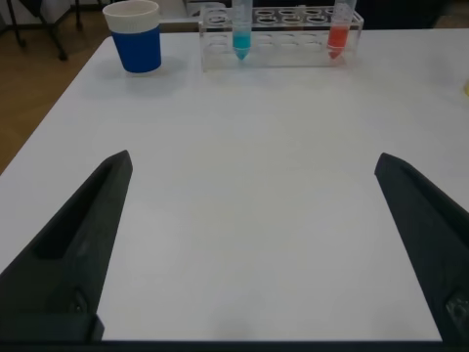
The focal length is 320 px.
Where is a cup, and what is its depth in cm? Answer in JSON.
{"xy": [131, 16], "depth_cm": 41.2}
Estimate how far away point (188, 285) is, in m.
0.239
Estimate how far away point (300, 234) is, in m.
0.270
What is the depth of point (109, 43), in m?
0.578
